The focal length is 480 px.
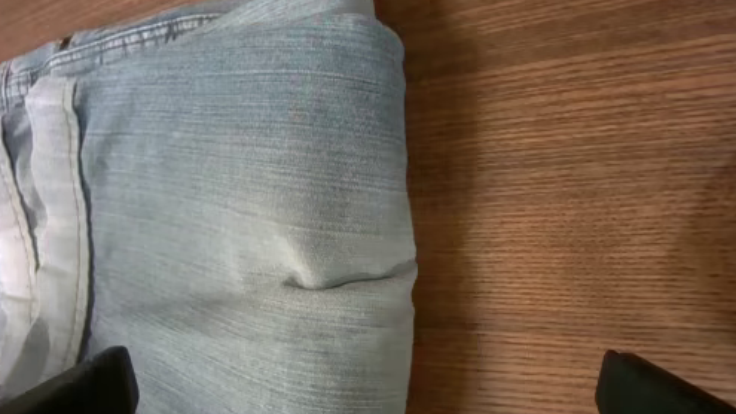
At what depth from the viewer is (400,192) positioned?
173mm

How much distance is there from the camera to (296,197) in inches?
6.64

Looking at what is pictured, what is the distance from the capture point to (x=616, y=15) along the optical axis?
16.1 cm

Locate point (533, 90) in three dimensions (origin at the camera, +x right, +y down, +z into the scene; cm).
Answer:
(6.0, -4.3, 17.4)

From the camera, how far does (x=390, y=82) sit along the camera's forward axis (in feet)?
0.553

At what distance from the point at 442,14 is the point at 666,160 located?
9.7cm

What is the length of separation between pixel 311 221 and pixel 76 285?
0.524 feet

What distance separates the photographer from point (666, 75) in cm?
15.6

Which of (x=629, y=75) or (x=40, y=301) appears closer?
(x=629, y=75)

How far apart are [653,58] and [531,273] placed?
0.084 metres

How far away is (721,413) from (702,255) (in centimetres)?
10.6

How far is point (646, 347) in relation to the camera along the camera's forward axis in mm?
162

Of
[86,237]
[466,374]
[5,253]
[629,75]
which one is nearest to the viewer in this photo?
[629,75]

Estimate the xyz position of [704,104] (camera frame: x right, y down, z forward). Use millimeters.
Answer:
(109, -33, 152)

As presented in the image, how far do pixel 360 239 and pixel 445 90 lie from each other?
69mm

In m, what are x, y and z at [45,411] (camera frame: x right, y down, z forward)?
(-0.046, 0.029, 0.070)

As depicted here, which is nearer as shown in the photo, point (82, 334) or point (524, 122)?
point (524, 122)

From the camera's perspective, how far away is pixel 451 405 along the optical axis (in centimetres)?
19.3

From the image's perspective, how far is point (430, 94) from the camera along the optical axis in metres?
0.191

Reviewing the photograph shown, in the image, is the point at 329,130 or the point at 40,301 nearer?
the point at 329,130

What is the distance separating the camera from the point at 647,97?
15.9cm

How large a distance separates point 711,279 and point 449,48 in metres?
0.121

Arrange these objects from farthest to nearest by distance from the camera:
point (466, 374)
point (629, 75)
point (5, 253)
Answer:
point (5, 253)
point (466, 374)
point (629, 75)
